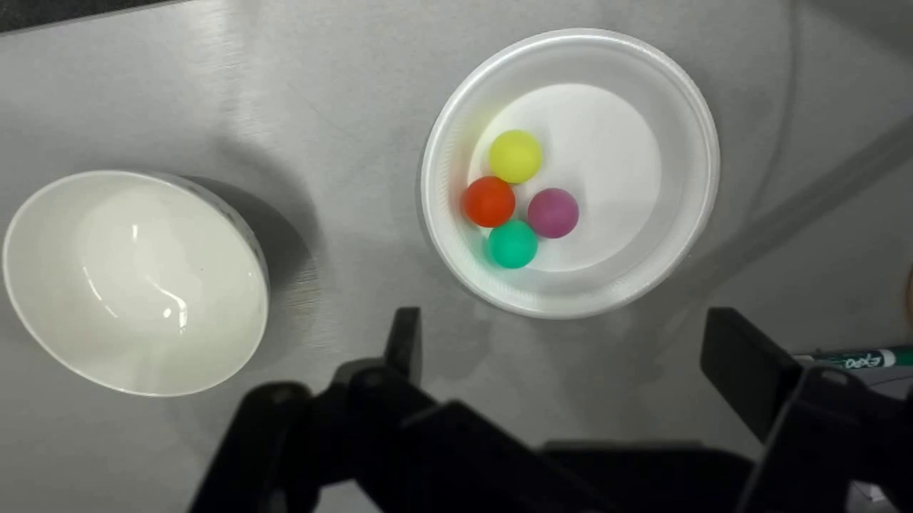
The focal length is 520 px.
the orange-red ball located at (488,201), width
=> ~1.5 inches
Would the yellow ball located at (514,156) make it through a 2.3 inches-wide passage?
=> yes
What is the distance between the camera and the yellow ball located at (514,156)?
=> ~15.1 inches
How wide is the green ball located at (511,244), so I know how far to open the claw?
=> ~1.6 inches
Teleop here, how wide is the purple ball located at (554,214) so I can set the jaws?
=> ~1.5 inches
